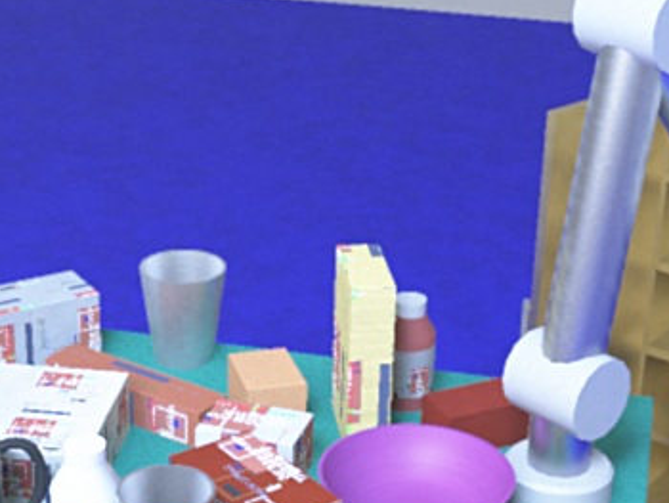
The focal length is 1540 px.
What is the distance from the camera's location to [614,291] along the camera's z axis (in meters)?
1.21

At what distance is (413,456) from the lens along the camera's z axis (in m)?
1.31

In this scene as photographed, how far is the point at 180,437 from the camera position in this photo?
1361mm

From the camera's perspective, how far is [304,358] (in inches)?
60.06

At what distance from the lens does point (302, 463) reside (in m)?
1.30

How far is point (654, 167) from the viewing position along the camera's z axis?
2.30m

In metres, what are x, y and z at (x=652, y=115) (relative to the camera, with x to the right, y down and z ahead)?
(0.243, -0.104, 1.172)

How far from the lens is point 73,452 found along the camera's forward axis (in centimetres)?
111.8

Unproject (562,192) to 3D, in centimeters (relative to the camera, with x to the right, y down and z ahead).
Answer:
(32.1, -8.3, 215.6)

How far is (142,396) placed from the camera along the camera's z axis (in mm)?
1372

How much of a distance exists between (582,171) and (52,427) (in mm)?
479

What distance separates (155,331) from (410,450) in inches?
12.25

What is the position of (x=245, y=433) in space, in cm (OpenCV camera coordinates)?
(-7.3, 14.9, 126.1)

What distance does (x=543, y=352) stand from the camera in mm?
1235
